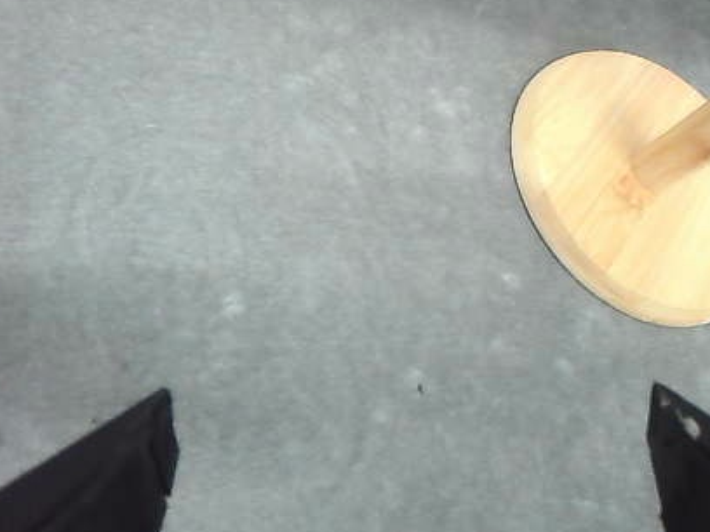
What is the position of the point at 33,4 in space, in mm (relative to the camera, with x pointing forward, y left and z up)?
(314, 125, 102)

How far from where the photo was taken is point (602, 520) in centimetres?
32.2

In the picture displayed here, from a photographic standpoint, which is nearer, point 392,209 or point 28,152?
point 28,152

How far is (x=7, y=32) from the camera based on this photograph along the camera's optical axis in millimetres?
306

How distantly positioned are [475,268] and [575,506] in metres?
0.105

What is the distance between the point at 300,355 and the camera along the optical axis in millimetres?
301

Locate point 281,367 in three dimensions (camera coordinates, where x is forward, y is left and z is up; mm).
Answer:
(297, 27, -37)

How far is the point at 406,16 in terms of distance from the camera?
38.5 centimetres

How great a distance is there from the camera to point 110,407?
0.889 feet

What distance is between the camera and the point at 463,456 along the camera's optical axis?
1.017 feet

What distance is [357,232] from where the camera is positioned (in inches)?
12.99

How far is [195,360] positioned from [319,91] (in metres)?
0.134

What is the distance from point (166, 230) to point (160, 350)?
0.150 feet

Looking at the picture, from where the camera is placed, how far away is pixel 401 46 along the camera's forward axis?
0.377m

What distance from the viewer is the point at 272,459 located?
0.284m

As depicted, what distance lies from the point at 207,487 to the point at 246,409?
2.9 centimetres

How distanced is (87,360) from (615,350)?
0.223 meters

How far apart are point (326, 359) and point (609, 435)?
130 millimetres

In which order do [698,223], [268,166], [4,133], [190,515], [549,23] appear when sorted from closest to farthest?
1. [190,515]
2. [4,133]
3. [268,166]
4. [698,223]
5. [549,23]

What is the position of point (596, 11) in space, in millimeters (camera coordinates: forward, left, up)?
(440, -138, 147)

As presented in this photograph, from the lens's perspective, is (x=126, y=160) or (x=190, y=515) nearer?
(x=190, y=515)

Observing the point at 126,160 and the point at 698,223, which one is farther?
the point at 698,223

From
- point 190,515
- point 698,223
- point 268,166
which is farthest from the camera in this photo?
point 698,223
